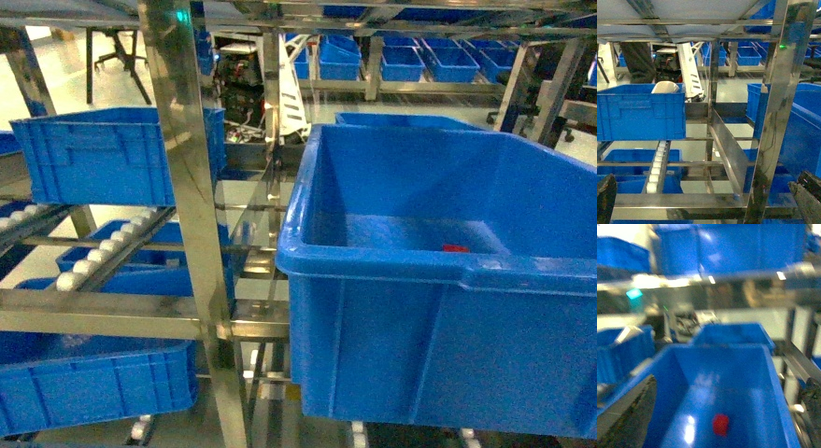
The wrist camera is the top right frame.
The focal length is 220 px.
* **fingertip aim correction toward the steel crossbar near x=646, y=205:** left: 94 mm; down: 284 mm
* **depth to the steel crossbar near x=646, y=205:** 445 mm
